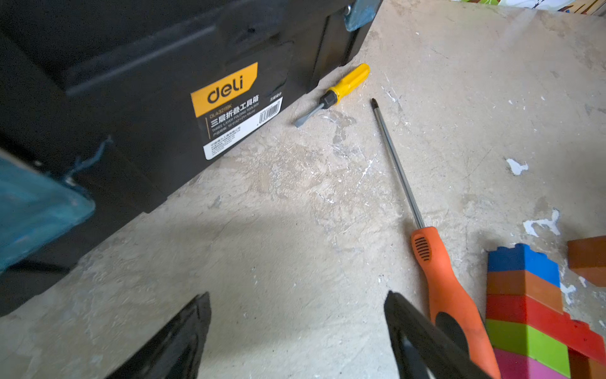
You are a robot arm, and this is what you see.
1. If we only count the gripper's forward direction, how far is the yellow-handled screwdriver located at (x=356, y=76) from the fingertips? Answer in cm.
about 21.0 centimeters
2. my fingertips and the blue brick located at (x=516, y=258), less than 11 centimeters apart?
no
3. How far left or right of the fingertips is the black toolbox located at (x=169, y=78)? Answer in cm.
left by 5.6 centimeters
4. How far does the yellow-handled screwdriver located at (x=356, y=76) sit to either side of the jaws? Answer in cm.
right by 6.5 centimeters
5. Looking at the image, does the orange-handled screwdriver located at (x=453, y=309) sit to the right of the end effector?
yes
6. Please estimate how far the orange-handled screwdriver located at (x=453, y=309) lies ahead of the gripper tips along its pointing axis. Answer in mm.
about 35 millimeters
